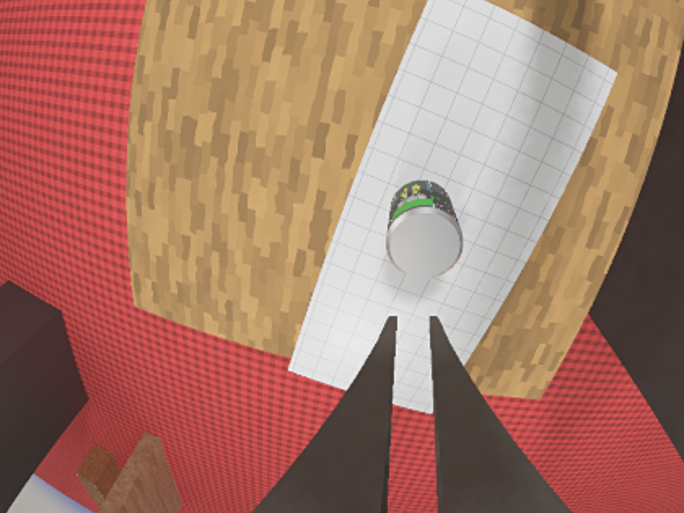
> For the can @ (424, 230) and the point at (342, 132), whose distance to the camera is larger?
the point at (342, 132)
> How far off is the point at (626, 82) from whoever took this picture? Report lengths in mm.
341 millimetres
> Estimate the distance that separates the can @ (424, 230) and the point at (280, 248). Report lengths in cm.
22.3 centimetres
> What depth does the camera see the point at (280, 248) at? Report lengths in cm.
50.9 centimetres
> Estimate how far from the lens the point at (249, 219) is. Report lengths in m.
0.498 metres
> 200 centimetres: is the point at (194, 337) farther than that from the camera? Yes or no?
no
